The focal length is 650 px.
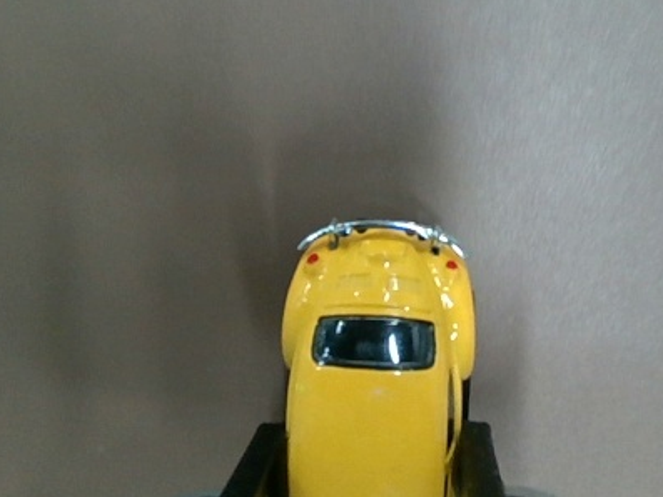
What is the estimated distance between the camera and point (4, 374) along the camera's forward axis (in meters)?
0.194

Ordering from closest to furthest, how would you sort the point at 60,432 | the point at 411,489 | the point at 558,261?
the point at 411,489
the point at 558,261
the point at 60,432

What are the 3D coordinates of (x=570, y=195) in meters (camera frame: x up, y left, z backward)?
(0.014, -0.063, -0.164)

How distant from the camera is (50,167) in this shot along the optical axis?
0.180m

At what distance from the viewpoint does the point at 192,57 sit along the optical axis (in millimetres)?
169

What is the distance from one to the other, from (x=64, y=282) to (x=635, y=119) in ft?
0.522

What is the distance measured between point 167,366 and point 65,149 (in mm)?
64

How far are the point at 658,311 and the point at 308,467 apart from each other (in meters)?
0.102

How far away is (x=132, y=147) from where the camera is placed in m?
0.176

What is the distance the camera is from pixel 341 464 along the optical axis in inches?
5.35

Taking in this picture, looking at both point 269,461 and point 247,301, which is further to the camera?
point 247,301

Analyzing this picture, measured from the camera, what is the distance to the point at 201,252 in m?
0.179

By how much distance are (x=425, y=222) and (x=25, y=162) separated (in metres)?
0.107

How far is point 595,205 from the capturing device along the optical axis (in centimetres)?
16.4

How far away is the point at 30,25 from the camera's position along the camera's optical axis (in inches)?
6.82

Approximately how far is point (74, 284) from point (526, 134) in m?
0.128

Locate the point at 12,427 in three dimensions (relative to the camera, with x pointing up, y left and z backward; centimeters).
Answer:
(-5.0, 8.9, -19.7)

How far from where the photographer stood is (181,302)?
0.599ft

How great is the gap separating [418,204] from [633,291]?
0.207 feet

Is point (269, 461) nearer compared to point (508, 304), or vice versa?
point (269, 461)

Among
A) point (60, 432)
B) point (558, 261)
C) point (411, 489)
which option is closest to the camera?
point (411, 489)

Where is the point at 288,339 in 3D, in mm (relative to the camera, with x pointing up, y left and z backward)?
(-20, 9, -149)

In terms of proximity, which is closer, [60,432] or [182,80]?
[182,80]
